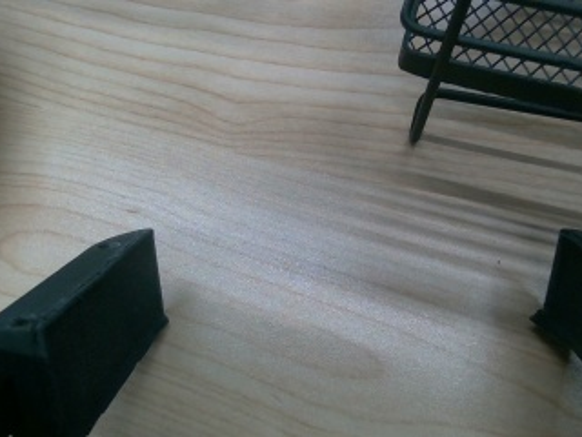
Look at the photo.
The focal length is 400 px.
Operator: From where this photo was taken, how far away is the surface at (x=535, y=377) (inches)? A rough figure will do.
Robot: 3 inches
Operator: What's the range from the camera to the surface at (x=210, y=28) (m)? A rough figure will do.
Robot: 0.14 meters
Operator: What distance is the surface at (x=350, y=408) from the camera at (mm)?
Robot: 86 millimeters
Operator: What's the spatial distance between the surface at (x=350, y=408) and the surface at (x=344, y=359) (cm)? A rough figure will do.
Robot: 1 centimeter
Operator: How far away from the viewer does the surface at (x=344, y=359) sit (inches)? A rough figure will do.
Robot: 4 inches
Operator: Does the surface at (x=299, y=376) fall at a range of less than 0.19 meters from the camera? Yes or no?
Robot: Yes
